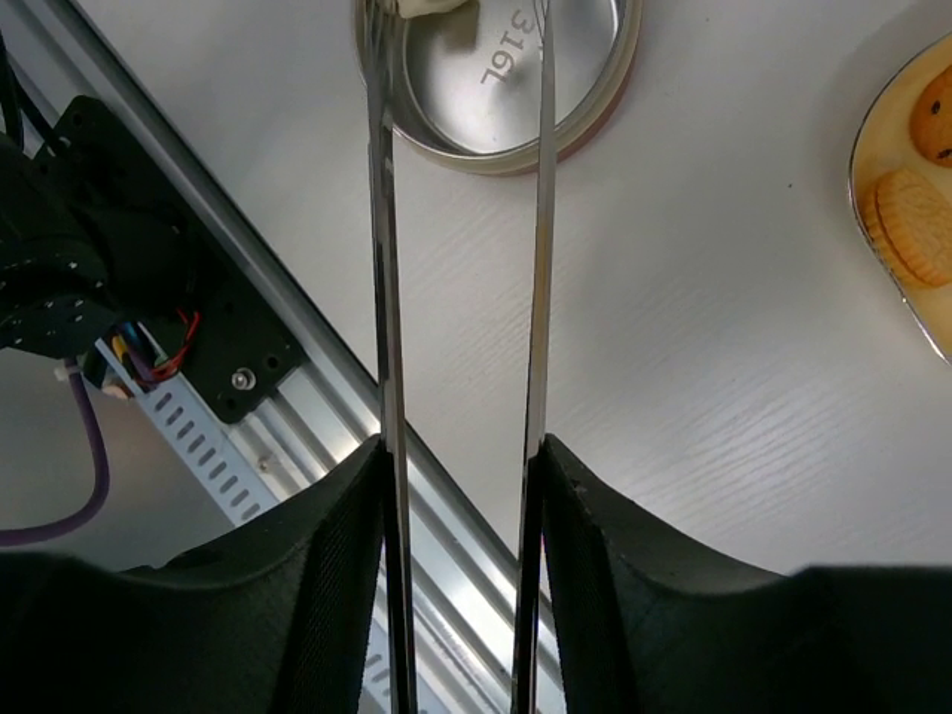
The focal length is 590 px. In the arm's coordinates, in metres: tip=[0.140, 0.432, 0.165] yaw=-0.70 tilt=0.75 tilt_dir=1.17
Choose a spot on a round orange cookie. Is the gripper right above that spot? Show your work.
Round orange cookie: at (914, 208)
Spot straight below the gripper: (544, 355)
Offset right in the image ~ 0.140 m
Offset up in the image ~ 0.066 m
Image right, in the arm's axes = (cos(yaw), sin(yaw)) = (cos(-0.70), sin(-0.70)) = (0.765, -0.644)
Image up, in the arm's axes = (-sin(yaw), cos(yaw)) = (0.644, 0.765)
Move = offset right * image right + offset up * image up = 0.140 * (0.765, -0.644) + 0.066 * (0.644, 0.765) = (0.150, -0.040) m
New position = tip + move = (0.140, 0.432) + (0.150, -0.040) = (0.290, 0.392) m
Distance to move = sqrt(0.150**2 + (-0.040)**2) = 0.155 m
Lined up (within 0.02 m)? 0.155 >= 0.02, so no
